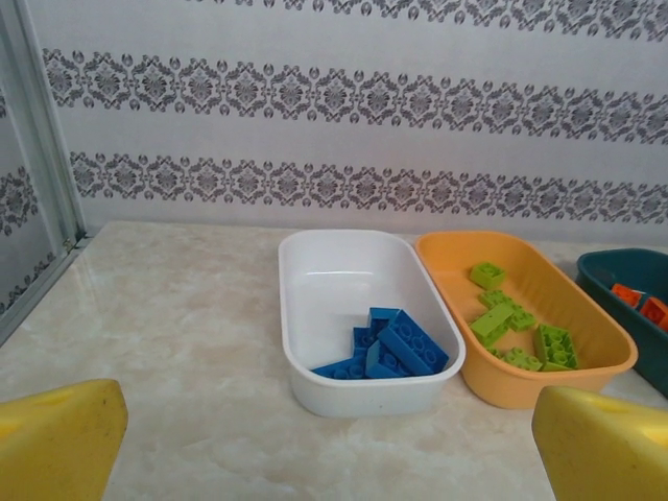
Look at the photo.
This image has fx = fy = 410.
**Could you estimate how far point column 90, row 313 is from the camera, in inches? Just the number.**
18.1

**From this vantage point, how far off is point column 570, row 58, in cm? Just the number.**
54.4

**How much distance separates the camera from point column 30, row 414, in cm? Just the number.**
7.3

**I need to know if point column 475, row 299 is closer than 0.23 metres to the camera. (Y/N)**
N

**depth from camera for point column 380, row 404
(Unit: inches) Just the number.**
13.7

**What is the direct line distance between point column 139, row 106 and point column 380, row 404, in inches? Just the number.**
19.1

